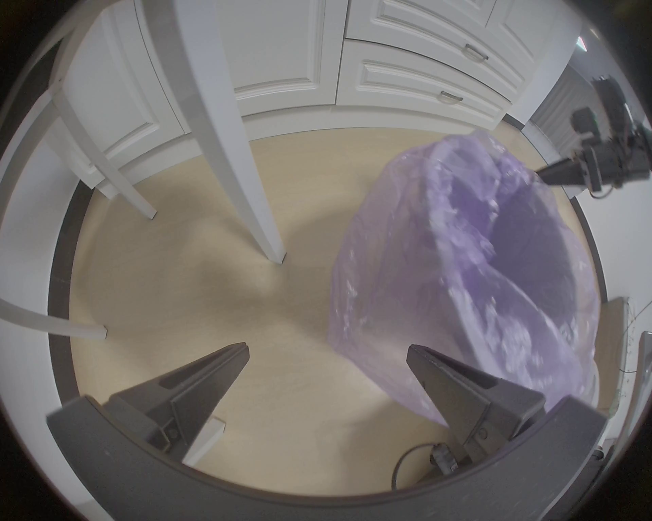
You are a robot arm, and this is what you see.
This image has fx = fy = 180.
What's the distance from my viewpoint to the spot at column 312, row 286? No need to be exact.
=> Approx. 30 centimeters
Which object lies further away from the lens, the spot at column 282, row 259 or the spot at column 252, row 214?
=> The spot at column 282, row 259
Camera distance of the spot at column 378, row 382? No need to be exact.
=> Approx. 25 centimeters
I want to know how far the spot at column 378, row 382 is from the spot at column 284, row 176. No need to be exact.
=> Approx. 46 centimeters
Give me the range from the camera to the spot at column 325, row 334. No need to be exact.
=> Approx. 28 centimeters
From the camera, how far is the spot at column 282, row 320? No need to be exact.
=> Approx. 28 centimeters
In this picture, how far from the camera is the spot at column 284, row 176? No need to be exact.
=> Approx. 38 centimeters
